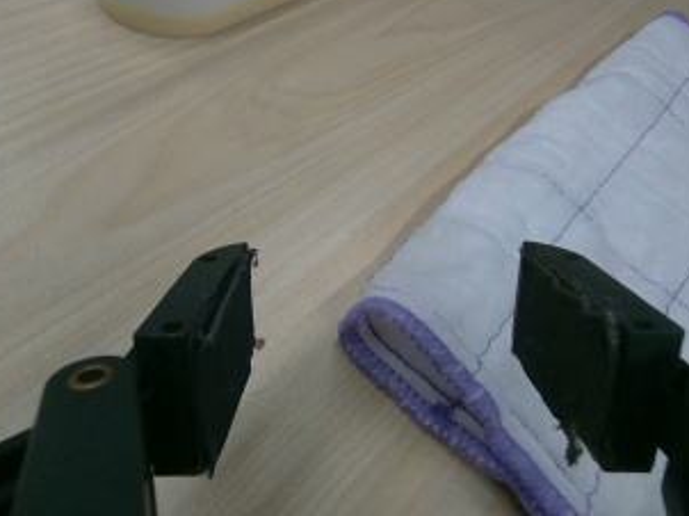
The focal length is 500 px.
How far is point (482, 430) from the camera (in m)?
0.129
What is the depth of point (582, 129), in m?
0.209
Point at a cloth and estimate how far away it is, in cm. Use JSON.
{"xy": [660, 174], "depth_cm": 21.5}
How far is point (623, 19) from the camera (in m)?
0.296
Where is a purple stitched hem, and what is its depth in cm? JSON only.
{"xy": [489, 453], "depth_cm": 13.0}
